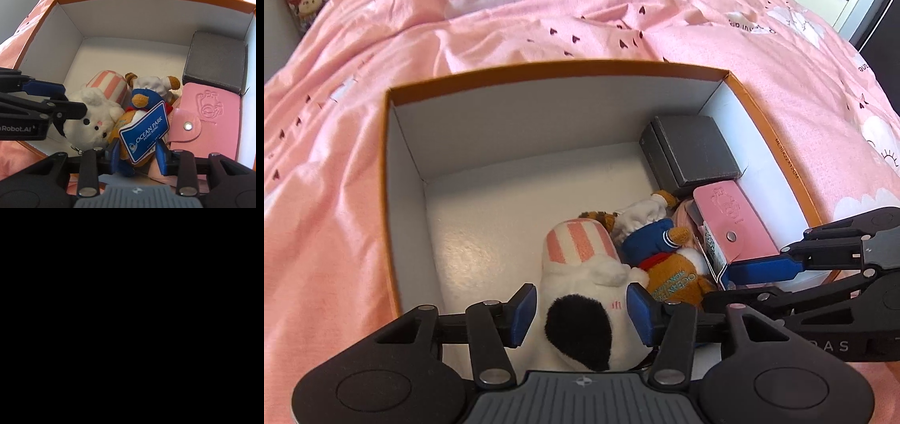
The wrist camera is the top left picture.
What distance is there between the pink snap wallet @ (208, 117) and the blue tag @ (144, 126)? Around 6.9cm
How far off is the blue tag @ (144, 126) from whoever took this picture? Around 16.0cm
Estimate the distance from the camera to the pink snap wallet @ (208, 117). Around 16.5cm
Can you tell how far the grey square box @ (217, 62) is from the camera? Around 17.8cm
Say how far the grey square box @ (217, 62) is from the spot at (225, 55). Around 1.6cm
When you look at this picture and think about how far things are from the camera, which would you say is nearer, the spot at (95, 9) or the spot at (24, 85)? The spot at (24, 85)
